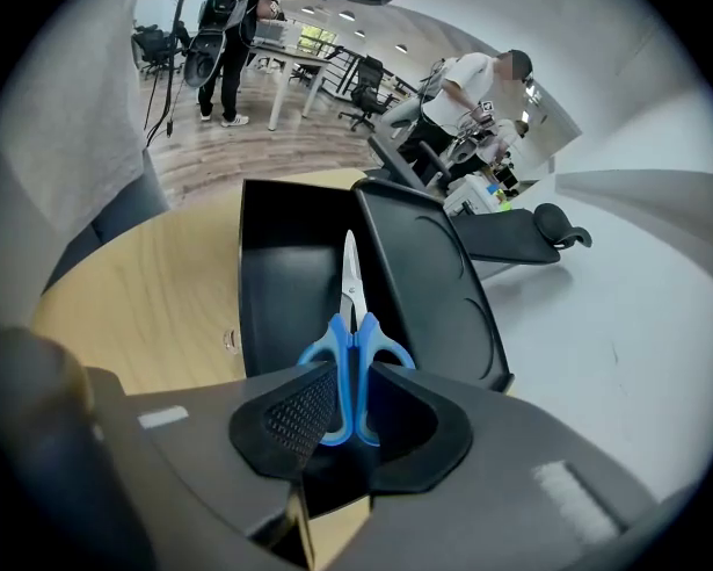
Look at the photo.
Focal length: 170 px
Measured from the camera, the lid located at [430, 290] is 145 millimeters away.
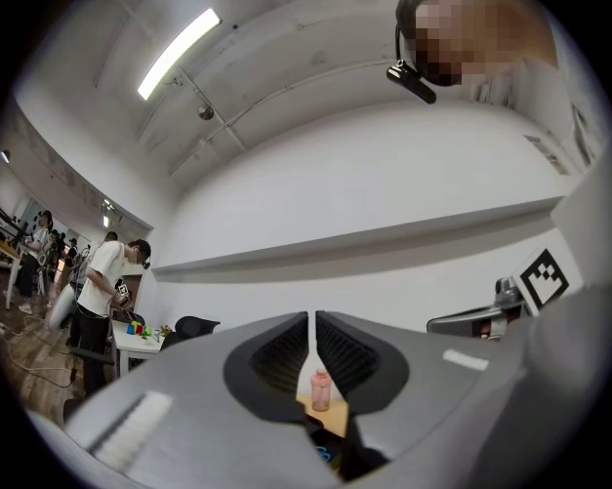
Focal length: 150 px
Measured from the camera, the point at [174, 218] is 1822 millimeters away.
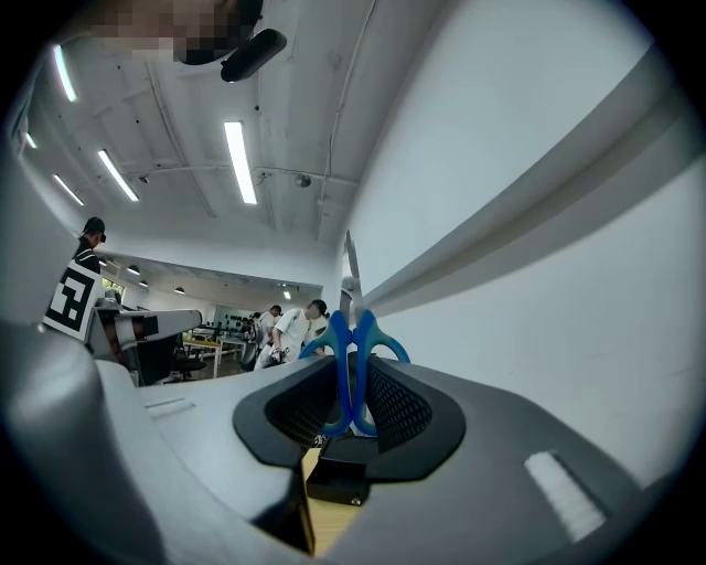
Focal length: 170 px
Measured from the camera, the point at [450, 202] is 487 millimeters away.
